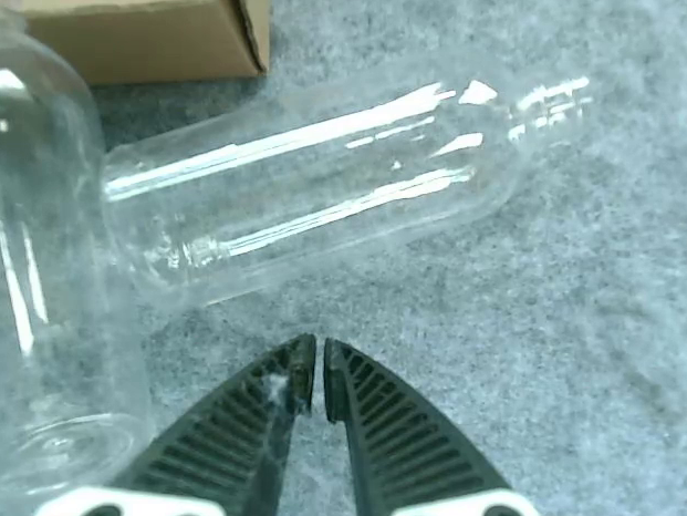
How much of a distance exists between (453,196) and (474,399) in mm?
55

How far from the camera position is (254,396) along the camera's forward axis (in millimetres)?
103

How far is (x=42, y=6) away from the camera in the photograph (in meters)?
0.108

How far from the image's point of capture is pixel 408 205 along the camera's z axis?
0.459 ft

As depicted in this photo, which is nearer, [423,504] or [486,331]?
[423,504]

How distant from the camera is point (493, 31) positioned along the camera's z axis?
0.145 m

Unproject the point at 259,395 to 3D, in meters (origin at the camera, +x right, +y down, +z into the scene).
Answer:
(-0.017, 0.028, 0.103)

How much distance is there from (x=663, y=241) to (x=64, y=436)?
171 millimetres

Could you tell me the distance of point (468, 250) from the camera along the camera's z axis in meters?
0.137

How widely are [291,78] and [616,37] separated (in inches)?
3.73

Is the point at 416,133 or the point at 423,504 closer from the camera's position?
the point at 423,504

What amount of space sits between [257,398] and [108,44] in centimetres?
9.3

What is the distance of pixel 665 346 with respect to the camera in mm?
130

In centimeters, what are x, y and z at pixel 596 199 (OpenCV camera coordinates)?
(7.0, -1.6, 13.6)

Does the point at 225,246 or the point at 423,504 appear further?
the point at 225,246

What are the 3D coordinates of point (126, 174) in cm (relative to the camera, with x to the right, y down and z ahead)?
(-6.3, -2.4, 14.7)

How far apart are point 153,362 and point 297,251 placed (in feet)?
0.163

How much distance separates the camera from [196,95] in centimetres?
14.9

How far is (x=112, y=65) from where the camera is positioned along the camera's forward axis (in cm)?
13.6

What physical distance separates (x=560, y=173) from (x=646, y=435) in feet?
0.238

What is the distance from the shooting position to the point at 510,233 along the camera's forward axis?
5.40 inches
